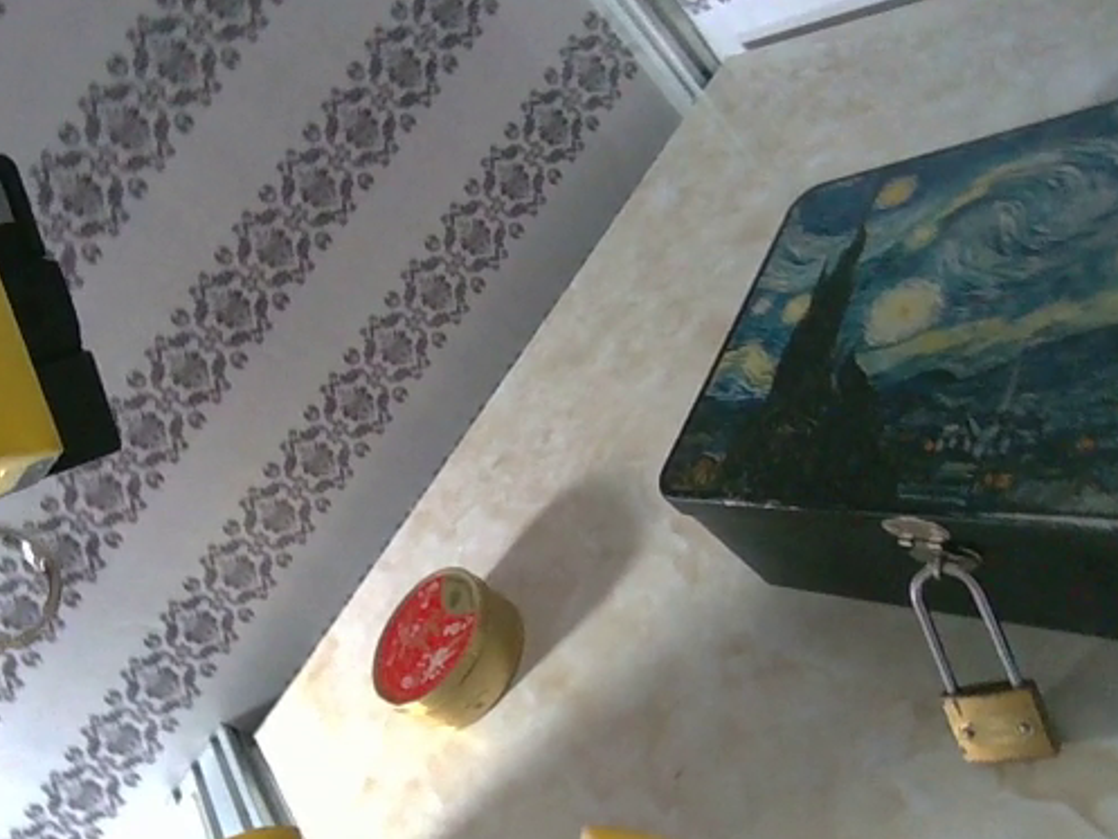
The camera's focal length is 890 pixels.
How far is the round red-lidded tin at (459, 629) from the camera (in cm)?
53.8
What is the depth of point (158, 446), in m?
0.713
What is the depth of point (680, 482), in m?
0.386
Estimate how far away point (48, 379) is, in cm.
19.0
